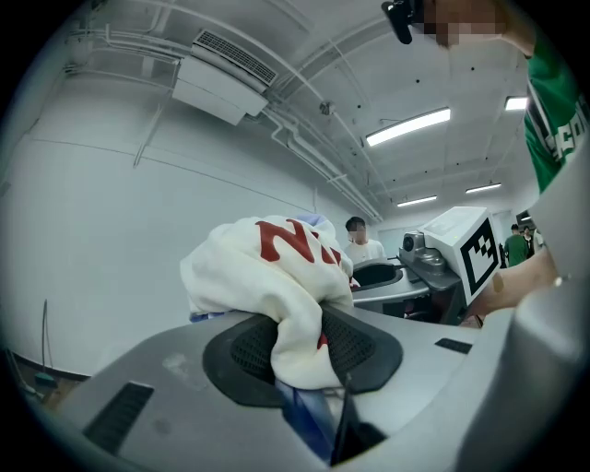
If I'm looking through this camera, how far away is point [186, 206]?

1.13 meters from the camera.

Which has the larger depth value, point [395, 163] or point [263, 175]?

Point [395, 163], by depth.

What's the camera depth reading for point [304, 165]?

Its depth is about 2.62 meters.

